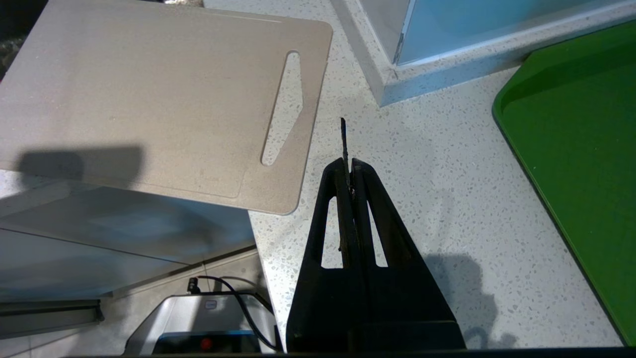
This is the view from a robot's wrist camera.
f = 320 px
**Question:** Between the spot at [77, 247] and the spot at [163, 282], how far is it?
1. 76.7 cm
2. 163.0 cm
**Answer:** 1

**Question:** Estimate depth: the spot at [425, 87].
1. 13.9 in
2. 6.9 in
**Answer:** 1

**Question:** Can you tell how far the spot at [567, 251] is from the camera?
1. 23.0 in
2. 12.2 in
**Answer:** 2

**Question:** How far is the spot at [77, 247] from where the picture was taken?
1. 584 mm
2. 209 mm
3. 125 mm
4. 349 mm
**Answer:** 1

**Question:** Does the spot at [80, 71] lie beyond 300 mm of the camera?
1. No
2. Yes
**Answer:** 2

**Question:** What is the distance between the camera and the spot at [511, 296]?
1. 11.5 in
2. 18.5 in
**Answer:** 1

